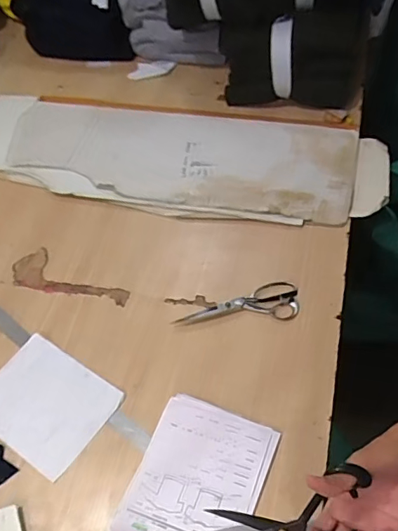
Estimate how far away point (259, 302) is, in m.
0.854
